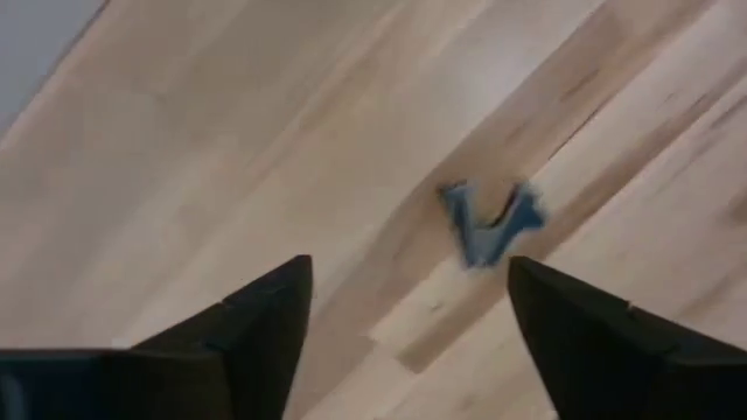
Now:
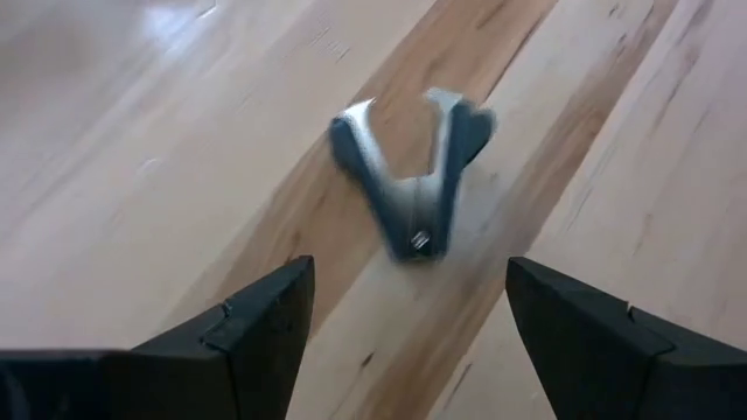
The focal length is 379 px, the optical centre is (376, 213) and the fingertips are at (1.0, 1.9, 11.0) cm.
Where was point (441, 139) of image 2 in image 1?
[509, 213]
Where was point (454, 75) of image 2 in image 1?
[524, 144]
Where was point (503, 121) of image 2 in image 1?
[548, 183]
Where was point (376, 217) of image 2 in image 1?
[462, 244]
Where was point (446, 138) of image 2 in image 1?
[510, 215]
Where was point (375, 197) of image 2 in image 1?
[464, 236]
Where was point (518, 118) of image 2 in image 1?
[559, 182]
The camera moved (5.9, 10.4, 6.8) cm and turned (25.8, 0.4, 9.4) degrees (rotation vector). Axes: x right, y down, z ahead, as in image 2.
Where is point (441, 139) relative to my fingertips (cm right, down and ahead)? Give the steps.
Same point in image 1: (509, 213)
Lens distortion: small
Corrected for the turn = (509, 213) rotated by (-25.8, -0.4, -9.4) degrees = (532, 370)
Parallax in y = 370 - 139 = 231 px
Pixels from centre = 370 - 213 = 157 px
Depth = (focal length * move down - pixels from centre * move ahead) / parallax = (379 * 10.4 - 157 * 6.8) / 231 = (3941.6 - 1067.6) / 231 = 2874 / 231 = 12.4 cm
Right of the camera = (x - centre x) * depth / focal length = (441 - 376) * 12.4 / 379 = 2.1 cm
Down from the camera = (y - centre y) * depth / focal length = (139 - 213) * 12.4 / 379 = -2.4 cm
Offset = (right, down, depth) - fingertips = (2.1, -2.4, 12.4) - (1.0, 1.9, 11.0) = (1.1, -4.3, 1.4) cm
Would closing now pinch that exact spot? no
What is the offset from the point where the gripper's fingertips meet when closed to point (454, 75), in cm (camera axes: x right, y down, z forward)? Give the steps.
Same point in image 1: (524, 144)
Lens distortion: small
Corrected for the turn = (524, 144) rotated by (-25.8, -0.4, -9.4) degrees = (523, 293)
Parallax in y = 293 - 75 = 218 px
Pixels from centre = 293 - 213 = 80 px
Depth = (focal length * move down - pixels from centre * move ahead) / parallax = (379 * 10.4 - 80 * 6.8) / 218 = (3941.6 - 544) / 218 = 3397.6 / 218 = 15.6 cm
Right of the camera = (x - centre x) * depth / focal length = (454 - 376) * 15.6 / 379 = 3.2 cm
Down from the camera = (y - centre y) * depth / focal length = (75 - 213) * 15.6 / 379 = -5.7 cm
Offset = (right, down, depth) - fingertips = (3.2, -5.7, 15.6) - (1.0, 1.9, 11.0) = (2.2, -7.6, 4.6) cm
Would closing now pinch that exact spot? no
